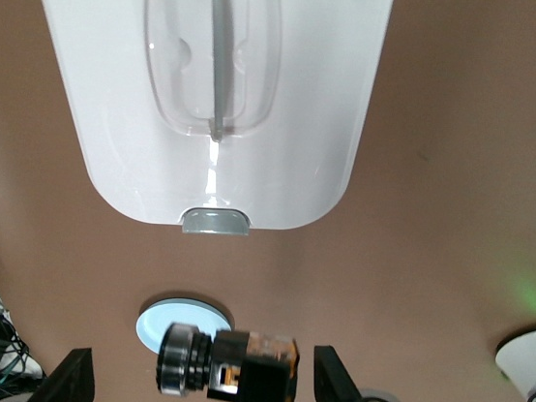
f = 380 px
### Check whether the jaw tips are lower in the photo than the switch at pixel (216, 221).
Yes.

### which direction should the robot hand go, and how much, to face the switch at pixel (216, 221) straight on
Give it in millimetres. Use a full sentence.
For the TCP to aim directly at the switch at pixel (216, 221), the required in-plane correction is 1 mm to the right and 33 mm up.

